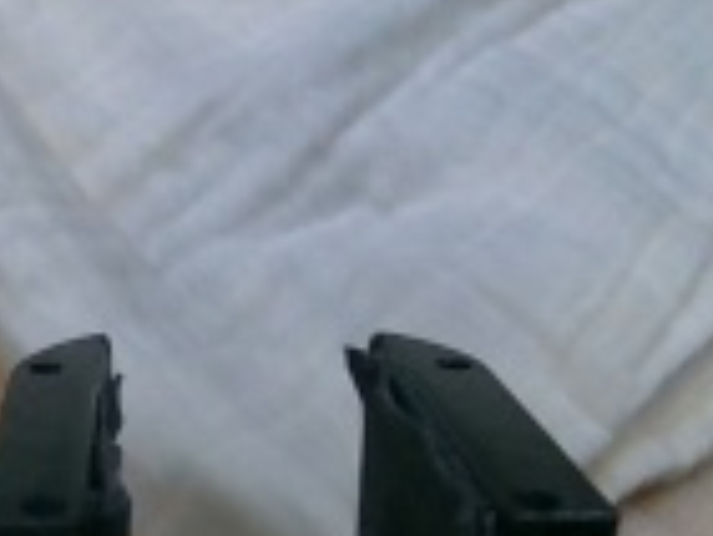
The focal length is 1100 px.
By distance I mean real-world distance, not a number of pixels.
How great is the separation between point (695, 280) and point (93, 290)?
3.50 inches

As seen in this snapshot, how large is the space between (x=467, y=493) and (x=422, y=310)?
0.09 meters

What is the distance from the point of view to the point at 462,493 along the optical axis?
76 mm

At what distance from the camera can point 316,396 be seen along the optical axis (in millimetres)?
151

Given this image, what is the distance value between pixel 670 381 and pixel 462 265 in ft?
0.11

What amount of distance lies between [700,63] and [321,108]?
65 millimetres

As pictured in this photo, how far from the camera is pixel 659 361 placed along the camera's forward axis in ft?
0.55

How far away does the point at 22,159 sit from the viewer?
16.6 centimetres

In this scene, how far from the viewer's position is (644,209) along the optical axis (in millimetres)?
182

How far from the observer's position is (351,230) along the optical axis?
0.17 meters

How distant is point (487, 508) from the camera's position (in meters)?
0.07

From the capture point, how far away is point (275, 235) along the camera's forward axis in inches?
6.73

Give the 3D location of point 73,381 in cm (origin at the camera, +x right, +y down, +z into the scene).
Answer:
(-2.4, 1.0, 9.0)

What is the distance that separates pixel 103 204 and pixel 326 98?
0.04m

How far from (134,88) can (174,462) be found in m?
0.07

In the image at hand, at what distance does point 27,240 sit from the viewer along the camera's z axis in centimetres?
15.7

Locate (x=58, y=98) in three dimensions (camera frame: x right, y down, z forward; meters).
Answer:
(-0.050, -0.028, 0.180)

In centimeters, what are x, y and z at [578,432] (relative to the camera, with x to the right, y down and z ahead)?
(2.9, 2.3, 15.7)
